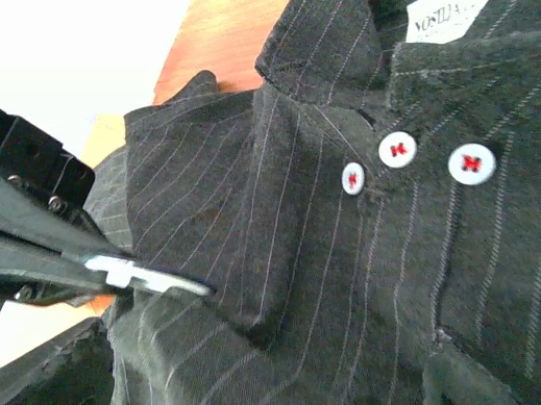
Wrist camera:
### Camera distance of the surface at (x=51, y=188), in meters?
Roughly 0.191 meters.

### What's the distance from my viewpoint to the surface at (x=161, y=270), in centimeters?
The surface at (x=161, y=270) sits about 12.9 centimeters away.

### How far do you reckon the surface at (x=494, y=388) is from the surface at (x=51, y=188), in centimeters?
Around 19.1 centimeters, point to point.

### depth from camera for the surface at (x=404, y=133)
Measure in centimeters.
Looks like 13.1 centimeters.

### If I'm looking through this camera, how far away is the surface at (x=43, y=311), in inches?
Somewhere near 18.3 inches.

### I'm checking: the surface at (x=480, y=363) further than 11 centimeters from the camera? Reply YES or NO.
NO

